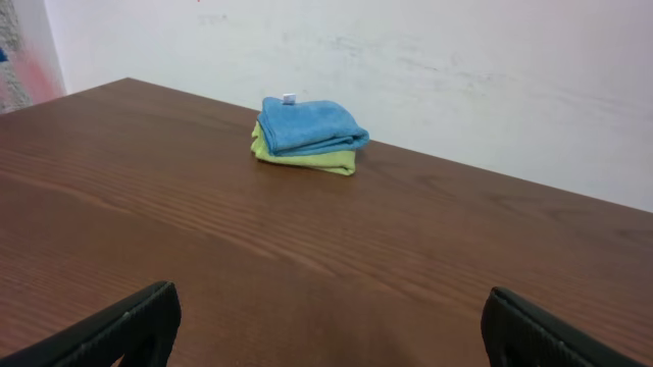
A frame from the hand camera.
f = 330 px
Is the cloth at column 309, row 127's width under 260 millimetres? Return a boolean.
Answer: True
